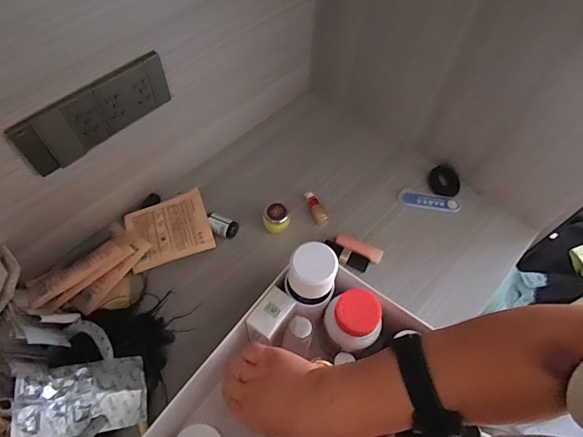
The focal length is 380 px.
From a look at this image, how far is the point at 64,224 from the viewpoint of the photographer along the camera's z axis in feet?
1.74

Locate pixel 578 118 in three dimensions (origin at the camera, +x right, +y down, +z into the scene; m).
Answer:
(0.360, -0.126, 0.493)

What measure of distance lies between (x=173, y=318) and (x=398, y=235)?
14.68 inches

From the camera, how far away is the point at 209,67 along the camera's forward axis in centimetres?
60.2

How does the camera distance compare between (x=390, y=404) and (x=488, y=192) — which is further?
(x=488, y=192)

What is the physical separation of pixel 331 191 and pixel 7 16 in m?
0.50

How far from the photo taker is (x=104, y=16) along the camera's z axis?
519 millimetres

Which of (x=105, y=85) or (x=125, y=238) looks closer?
(x=105, y=85)

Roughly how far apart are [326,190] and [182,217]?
243 mm

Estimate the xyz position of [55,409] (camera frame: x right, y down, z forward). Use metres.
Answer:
(-0.255, 0.206, 0.401)

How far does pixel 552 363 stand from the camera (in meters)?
0.27

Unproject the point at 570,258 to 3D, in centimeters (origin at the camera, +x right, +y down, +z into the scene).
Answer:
(56.7, 8.1, 79.8)

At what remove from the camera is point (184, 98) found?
600mm

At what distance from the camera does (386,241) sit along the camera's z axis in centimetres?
62.6

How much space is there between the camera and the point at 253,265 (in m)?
0.57

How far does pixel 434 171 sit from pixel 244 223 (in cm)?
34.2

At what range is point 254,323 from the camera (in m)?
0.43

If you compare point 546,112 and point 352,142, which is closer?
point 546,112

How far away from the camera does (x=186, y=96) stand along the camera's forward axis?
60.0cm

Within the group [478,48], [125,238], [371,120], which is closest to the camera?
[478,48]

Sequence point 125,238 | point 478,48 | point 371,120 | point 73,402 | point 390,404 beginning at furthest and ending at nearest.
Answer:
point 371,120 → point 125,238 → point 478,48 → point 73,402 → point 390,404

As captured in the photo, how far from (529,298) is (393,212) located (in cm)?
39.8

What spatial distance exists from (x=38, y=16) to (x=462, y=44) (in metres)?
0.56
